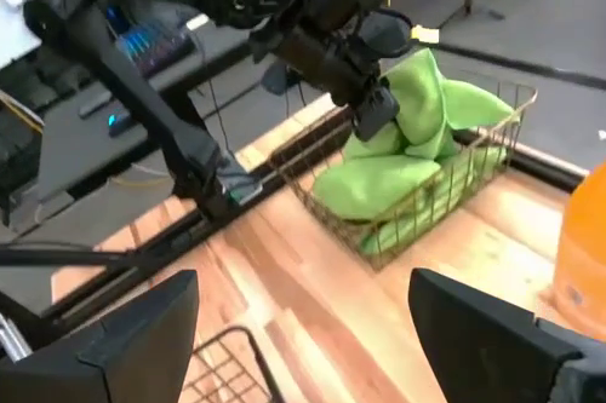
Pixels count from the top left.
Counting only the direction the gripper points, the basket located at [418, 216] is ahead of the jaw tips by 15.2in.
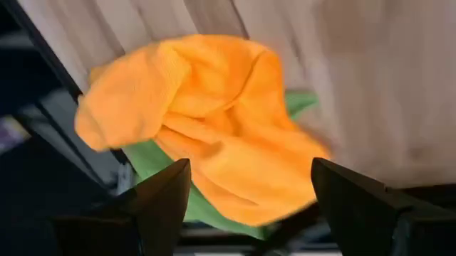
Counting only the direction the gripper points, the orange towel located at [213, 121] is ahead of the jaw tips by 4.3in.
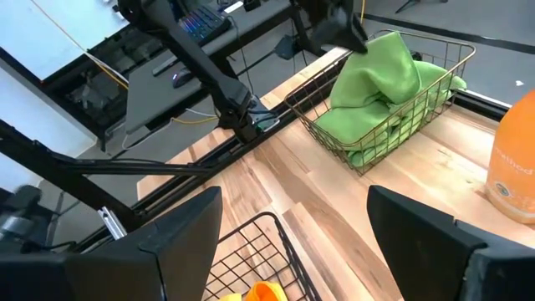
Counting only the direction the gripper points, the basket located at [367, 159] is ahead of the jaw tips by 15.3in.
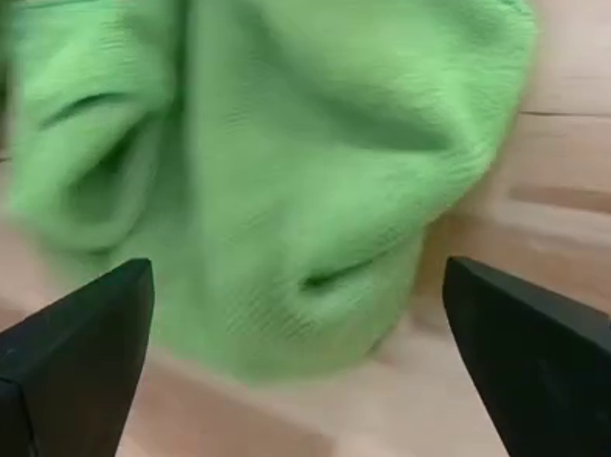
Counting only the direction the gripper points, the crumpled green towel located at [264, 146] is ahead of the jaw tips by 1.5in.
